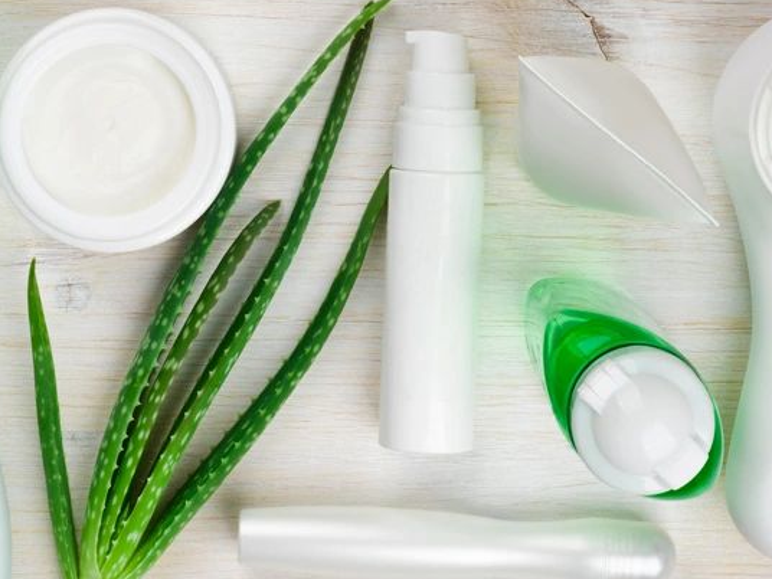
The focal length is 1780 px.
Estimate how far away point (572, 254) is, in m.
0.543
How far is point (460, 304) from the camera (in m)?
0.518
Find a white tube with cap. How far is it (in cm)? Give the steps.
Location: (451, 545)
Edges: (238, 537), (674, 555)
Span in the image = √((674 − 238)² + (555 − 537)²) = 436 px
True span ≈ 13.0 cm
Depth = focal length × true span ÷ span in the image = 1780 × 13.0 ÷ 436 = 53.1 cm
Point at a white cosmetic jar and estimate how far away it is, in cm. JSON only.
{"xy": [100, 127], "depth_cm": 51.5}
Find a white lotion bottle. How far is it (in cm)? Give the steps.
Location: (431, 255)
Edges: (424, 450), (441, 35)
Span in the image = √((441 − 424)² + (450 − 35)²) = 415 px
True span ≈ 12.0 cm
Depth = focal length × true span ÷ span in the image = 1780 × 12.0 ÷ 415 = 51.5 cm
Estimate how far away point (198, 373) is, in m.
0.538
